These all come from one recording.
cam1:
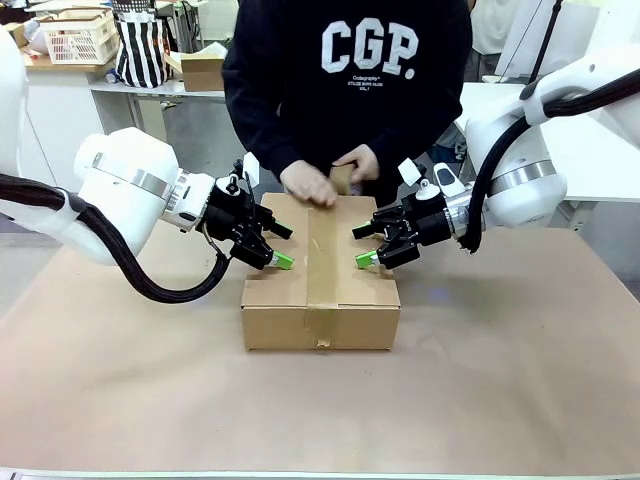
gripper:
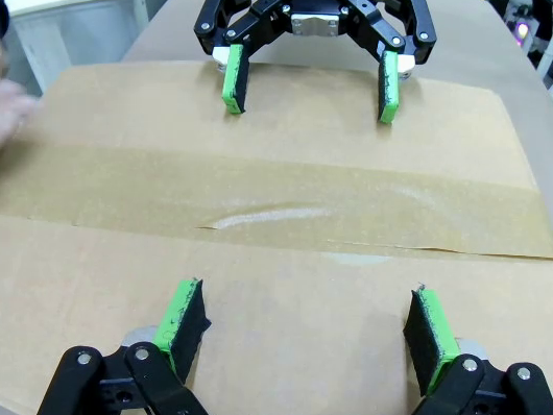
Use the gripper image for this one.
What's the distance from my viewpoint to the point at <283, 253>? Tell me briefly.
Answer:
6.2 in.
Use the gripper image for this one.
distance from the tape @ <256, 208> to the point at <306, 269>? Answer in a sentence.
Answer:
My estimate is 1.5 in.
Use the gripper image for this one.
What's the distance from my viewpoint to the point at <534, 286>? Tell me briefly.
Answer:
Depth: 5.6 in.
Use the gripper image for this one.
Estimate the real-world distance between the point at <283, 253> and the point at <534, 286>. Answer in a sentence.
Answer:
They're about 4.6 in apart.
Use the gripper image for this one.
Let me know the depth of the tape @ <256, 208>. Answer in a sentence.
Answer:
It's about 6.8 in away.
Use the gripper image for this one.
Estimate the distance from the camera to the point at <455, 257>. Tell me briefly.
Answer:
Estimated at 6.1 in.
